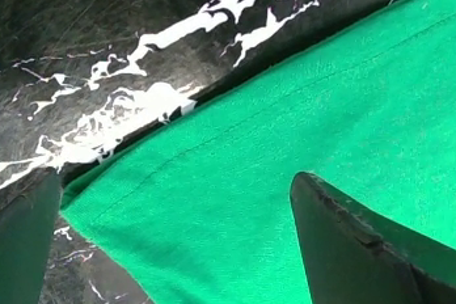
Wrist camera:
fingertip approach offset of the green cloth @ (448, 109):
0.058 m.
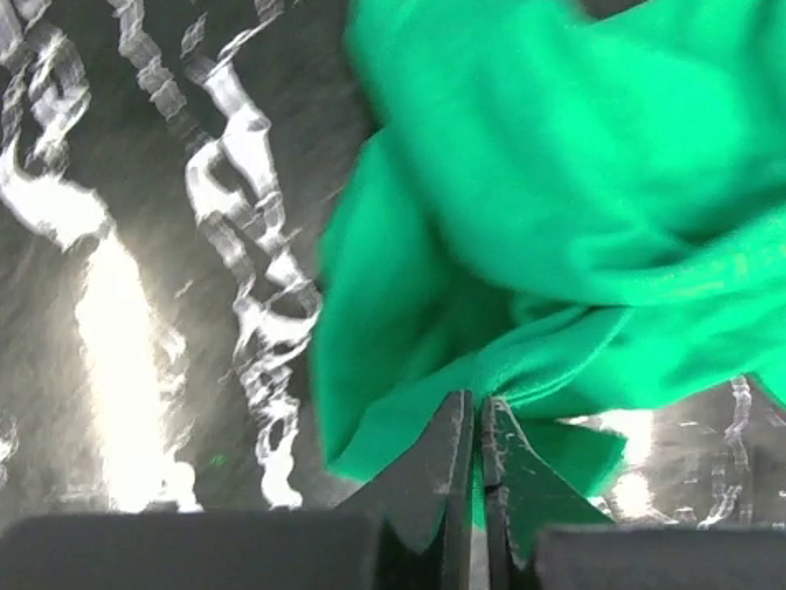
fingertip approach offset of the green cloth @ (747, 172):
0.150 m.
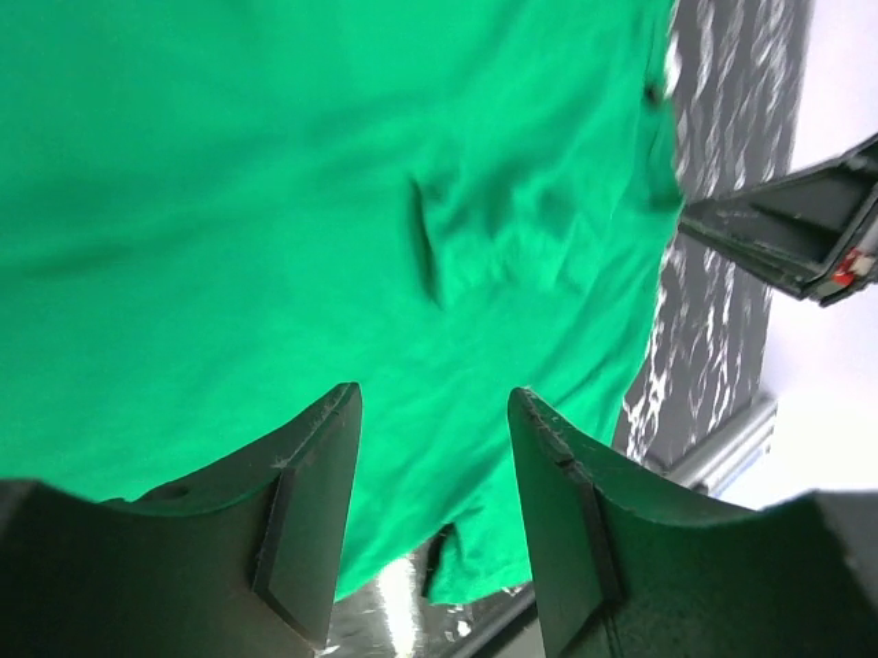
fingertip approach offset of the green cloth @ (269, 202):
0.088 m.
